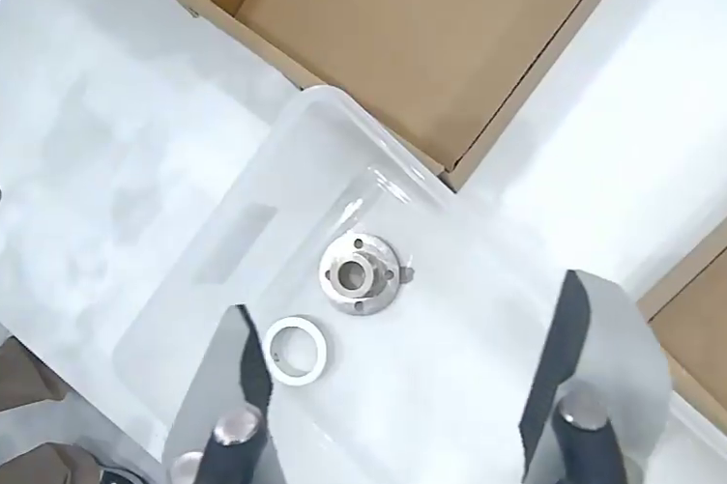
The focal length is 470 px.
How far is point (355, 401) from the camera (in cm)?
33.7
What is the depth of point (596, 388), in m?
0.09
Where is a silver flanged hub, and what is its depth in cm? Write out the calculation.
Pixel: (361, 272)
Opposite edges: (333, 240), (387, 306)
Span in the image = sqrt((387 - 333)**2 + (306 - 240)**2) = 85 px
True span ~ 5.8 cm
Distance from the camera = focal length * true span / span in the image = 470 * 5.8 / 85 = 32.1 cm
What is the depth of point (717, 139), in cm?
27.4
